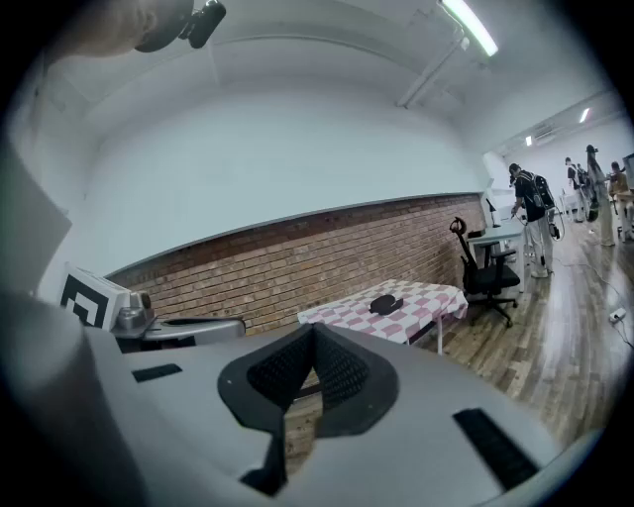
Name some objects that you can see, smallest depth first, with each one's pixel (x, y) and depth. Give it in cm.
1. pink checkered tablecloth: [424, 303], 64.7 cm
2. black round object: [386, 304], 75.0 cm

